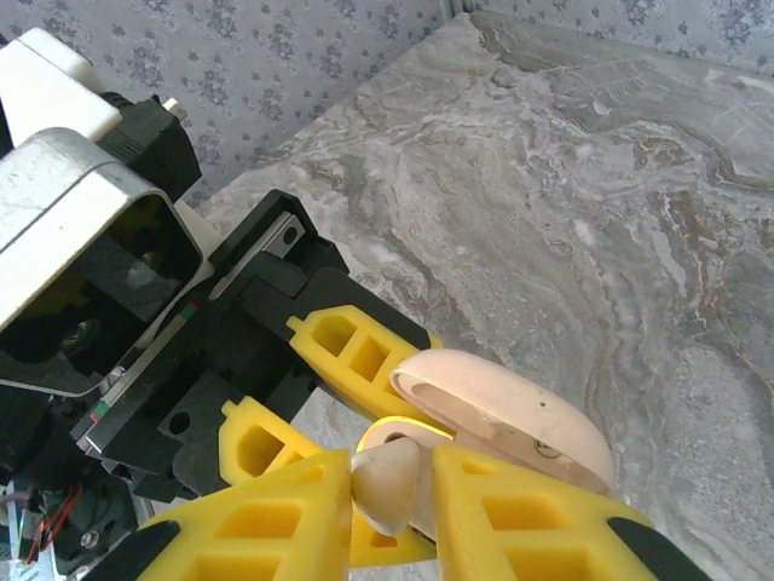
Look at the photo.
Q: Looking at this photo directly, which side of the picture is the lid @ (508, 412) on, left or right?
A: Right
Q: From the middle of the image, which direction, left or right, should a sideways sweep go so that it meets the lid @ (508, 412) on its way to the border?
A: Right
